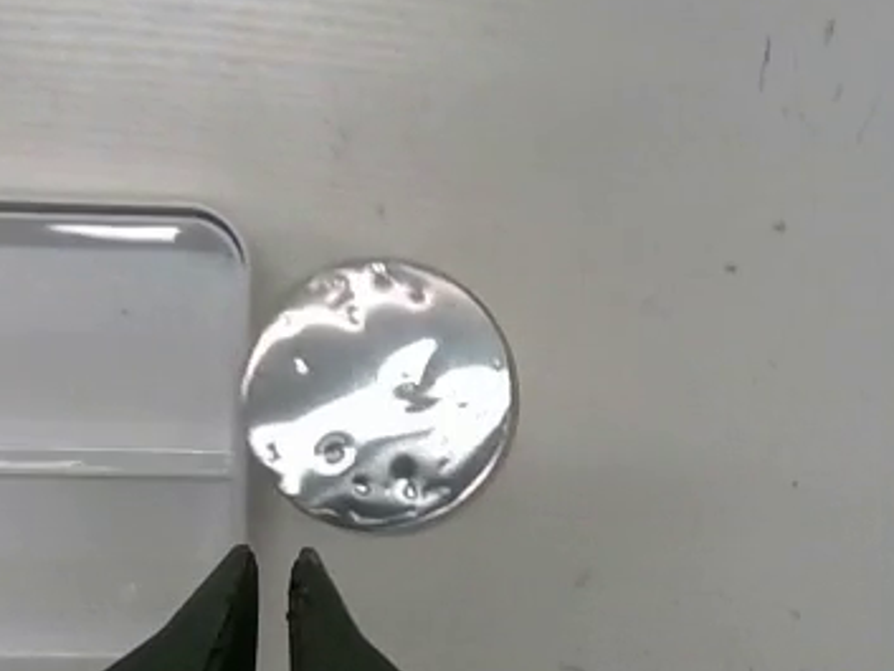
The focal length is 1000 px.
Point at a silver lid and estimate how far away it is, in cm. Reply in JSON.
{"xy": [383, 398], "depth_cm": 35.5}
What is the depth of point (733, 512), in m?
0.375
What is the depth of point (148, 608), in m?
0.363
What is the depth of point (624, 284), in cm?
35.2
